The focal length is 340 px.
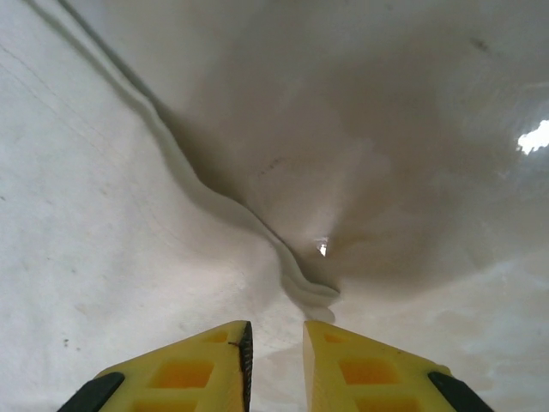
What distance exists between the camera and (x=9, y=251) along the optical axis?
5.71 inches

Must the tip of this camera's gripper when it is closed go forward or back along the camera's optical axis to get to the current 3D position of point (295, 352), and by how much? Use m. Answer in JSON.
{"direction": "forward", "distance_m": 0.032}

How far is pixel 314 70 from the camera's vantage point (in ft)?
0.23

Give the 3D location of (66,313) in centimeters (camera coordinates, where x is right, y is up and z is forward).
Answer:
(-10.1, -5.0, 16.2)

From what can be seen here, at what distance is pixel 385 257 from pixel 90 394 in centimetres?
7.2

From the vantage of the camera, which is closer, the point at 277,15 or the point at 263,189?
the point at 277,15

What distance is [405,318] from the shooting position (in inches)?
3.93

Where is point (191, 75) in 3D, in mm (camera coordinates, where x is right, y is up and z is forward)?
(-19, 31, 79)

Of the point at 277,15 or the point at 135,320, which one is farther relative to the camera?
the point at 135,320

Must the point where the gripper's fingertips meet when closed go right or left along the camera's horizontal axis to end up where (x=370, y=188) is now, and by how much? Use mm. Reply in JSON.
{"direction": "right", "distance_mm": 22}

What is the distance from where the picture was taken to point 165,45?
7.7cm

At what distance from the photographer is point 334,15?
0.06 metres

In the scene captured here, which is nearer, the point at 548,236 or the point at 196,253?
the point at 548,236

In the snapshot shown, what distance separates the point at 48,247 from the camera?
0.14 m

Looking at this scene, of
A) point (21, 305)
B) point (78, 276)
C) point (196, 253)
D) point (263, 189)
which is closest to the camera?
point (263, 189)

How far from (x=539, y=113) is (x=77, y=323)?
192 millimetres

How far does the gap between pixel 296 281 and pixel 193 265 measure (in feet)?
0.12

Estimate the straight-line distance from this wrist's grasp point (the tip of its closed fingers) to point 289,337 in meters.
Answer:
0.03

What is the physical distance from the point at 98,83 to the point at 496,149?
0.10m

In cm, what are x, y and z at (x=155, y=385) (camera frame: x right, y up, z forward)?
(-2.2, -3.3, 6.2)

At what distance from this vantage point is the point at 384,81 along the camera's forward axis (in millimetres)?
67

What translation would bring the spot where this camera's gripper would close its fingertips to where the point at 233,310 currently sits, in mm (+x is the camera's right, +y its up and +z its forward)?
(-15, -1, 29)

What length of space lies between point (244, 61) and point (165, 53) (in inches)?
0.78

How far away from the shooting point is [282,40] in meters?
0.07

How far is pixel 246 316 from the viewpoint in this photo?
122 mm

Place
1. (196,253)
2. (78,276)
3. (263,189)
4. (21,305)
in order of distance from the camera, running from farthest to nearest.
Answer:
1. (21,305)
2. (78,276)
3. (196,253)
4. (263,189)
